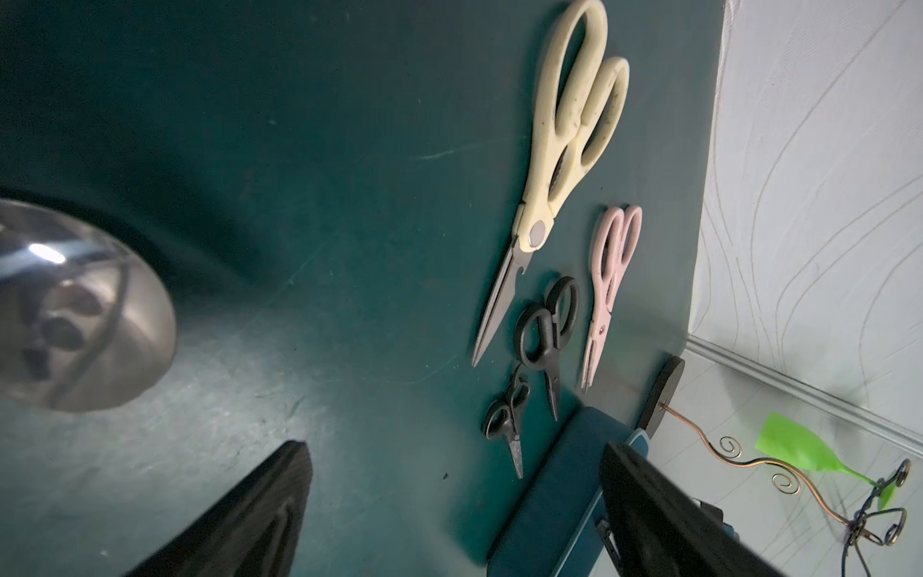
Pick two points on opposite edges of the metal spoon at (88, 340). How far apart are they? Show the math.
Real span ~ 4.3 cm
Edge pixels: (88, 223), (88, 410)
Span in pixels = 410 - 223 = 187 px
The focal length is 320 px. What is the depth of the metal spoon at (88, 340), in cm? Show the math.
Depth = focal length * real span / span in pixels = 320 * 4.3 / 187 = 7.4 cm
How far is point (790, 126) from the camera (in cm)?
35.5
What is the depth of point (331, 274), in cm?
12.5
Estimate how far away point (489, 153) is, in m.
0.158
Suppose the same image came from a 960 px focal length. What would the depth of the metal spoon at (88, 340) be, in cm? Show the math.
Depth = focal length * real span / span in pixels = 960 * 4.3 / 187 = 22.1 cm
